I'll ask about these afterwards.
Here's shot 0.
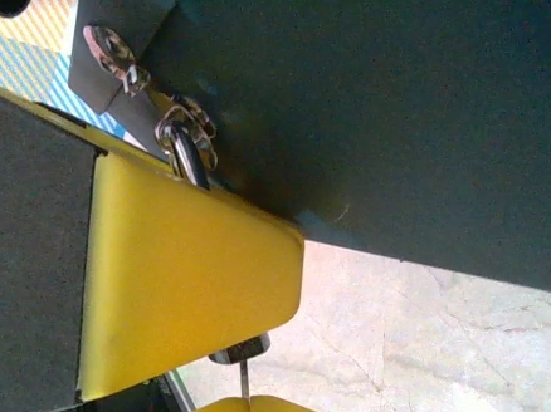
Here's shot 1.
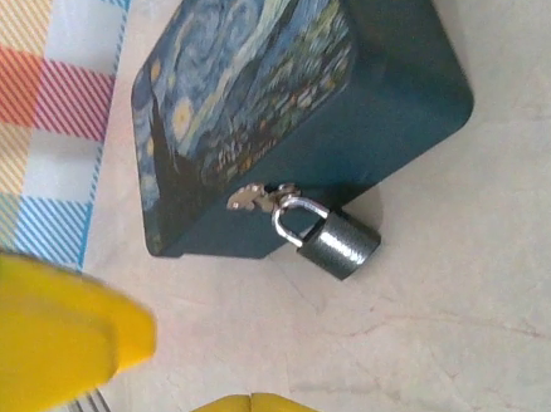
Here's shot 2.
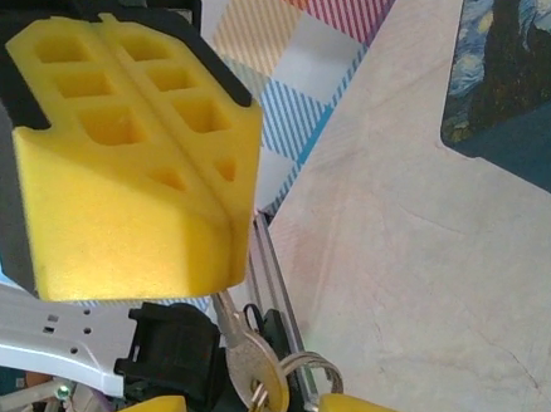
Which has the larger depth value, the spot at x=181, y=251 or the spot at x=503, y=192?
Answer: the spot at x=503, y=192
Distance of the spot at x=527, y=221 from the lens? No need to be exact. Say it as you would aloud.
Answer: twenty-eight centimetres
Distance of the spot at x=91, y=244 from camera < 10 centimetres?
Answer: yes
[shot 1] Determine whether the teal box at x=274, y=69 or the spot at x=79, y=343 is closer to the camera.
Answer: the spot at x=79, y=343
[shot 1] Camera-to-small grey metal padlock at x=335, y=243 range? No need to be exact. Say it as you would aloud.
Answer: twenty-four centimetres
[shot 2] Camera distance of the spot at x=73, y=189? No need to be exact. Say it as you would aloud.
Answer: eight centimetres
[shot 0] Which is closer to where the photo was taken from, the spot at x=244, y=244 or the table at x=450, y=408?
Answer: the spot at x=244, y=244
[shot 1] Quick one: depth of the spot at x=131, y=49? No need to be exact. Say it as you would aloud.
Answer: fifty-six centimetres
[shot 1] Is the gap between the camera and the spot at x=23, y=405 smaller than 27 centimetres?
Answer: yes
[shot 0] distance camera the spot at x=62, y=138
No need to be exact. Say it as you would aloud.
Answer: seven centimetres
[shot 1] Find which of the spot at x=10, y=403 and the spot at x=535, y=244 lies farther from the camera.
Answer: the spot at x=535, y=244
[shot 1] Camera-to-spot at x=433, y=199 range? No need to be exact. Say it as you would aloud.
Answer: twenty-two centimetres
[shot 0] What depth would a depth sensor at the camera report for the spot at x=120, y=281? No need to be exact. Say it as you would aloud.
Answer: seven centimetres
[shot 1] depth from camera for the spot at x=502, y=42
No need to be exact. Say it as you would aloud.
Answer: twenty-one centimetres
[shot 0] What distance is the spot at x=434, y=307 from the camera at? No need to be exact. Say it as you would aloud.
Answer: twenty-four centimetres
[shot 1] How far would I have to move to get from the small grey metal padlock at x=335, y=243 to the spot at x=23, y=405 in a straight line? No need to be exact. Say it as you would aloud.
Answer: sixteen centimetres
